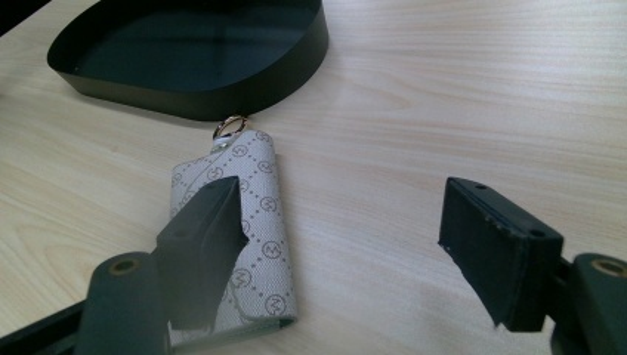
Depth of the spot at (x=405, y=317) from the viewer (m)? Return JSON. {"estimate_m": 0.135}
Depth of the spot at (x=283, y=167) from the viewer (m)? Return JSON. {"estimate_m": 0.198}
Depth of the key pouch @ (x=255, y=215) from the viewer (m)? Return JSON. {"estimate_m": 0.152}
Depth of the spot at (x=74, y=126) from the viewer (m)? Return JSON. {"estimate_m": 0.282}
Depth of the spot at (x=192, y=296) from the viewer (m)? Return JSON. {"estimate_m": 0.070}
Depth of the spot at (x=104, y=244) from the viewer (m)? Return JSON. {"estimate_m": 0.197}
